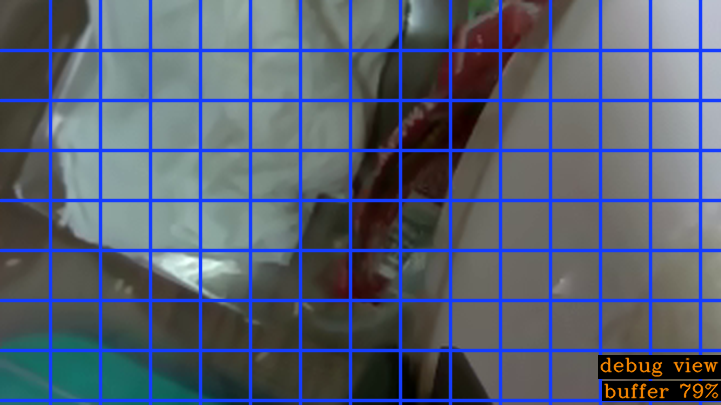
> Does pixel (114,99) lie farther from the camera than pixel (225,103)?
Yes.
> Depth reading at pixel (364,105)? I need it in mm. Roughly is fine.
Somewhere near 252 mm.
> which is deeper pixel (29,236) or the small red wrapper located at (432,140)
Pixel (29,236) is further.
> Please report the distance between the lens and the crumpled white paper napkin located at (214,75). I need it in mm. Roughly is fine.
Looks like 227 mm.
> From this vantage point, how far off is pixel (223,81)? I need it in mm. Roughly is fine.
Somewhere near 218 mm.
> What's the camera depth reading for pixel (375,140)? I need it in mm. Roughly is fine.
263 mm, roughly.
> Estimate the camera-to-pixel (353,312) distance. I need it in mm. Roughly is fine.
278 mm.
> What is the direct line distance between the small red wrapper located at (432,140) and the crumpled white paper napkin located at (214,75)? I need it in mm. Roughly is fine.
Around 75 mm, point to point.
